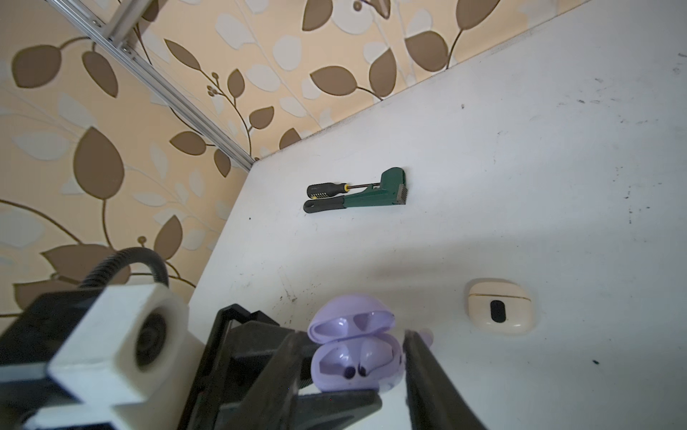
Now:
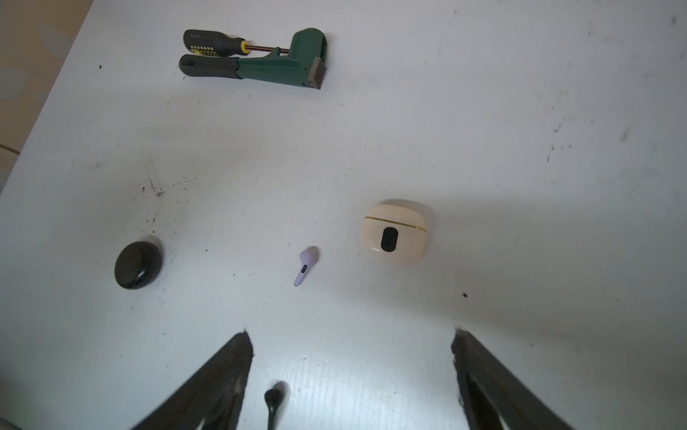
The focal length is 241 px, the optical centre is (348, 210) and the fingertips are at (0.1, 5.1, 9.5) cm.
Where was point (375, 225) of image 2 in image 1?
[481, 301]
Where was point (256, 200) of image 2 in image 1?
[369, 295]
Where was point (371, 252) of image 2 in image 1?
[484, 326]
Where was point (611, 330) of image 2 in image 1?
out of view
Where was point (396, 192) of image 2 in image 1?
[490, 271]
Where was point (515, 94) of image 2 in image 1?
[572, 177]
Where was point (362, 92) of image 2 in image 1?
[440, 200]
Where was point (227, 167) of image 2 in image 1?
[343, 272]
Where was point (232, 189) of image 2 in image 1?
[348, 288]
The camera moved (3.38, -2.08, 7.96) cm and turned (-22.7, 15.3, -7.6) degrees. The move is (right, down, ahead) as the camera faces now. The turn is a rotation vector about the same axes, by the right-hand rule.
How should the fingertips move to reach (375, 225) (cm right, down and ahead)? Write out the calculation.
Same point in image 1: (481, 301)
Lens distortion: small, but non-square pixels can throw off triangulation
Estimated depth ≈ 20.2 cm
Right of the camera = (x - centre x) · depth / focal length = (375 - 348) · 20.2 / 241 = 2.3 cm
Down from the camera = (y - centre y) · depth / focal length = (225 - 210) · 20.2 / 241 = 1.3 cm
Offset = (right, down, depth) - fingertips = (2.3, 1.3, 20.2) - (0.1, 5.1, 9.5) = (2.2, -3.8, 10.7) cm
Between the fingers? no
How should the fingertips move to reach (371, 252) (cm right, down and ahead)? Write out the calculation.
Same point in image 1: (484, 326)
Lens distortion: small, but non-square pixels can throw off triangulation
Estimated depth ≈ 20.3 cm
Right of the camera ≈ 2.0 cm
Down from the camera ≈ 3.3 cm
Offset = (right, down, depth) - fingertips = (2.0, 3.3, 20.3) - (0.1, 5.1, 9.5) = (1.9, -1.8, 10.8) cm
Between the fingers? no
